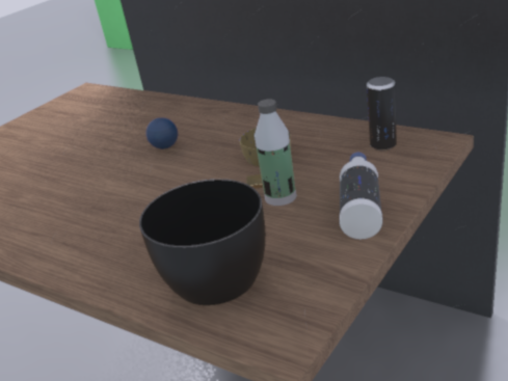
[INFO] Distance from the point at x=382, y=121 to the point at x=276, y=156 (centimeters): 25 cm
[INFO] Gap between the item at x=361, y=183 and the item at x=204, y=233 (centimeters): 12 cm
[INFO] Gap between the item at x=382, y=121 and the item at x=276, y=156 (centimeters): 20 cm
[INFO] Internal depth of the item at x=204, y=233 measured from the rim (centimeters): 12 cm
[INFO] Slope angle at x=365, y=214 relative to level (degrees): 90°
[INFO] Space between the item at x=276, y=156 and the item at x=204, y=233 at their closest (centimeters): 12 cm
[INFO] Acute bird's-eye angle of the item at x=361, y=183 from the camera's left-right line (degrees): 83°
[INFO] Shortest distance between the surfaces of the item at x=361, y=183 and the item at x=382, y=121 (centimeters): 9 cm
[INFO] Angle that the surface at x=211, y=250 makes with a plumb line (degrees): 0°
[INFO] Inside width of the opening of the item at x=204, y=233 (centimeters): 17 cm
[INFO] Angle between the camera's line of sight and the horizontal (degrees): 30°
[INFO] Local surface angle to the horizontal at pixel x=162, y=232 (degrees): 83°
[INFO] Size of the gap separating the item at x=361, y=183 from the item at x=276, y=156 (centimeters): 8 cm
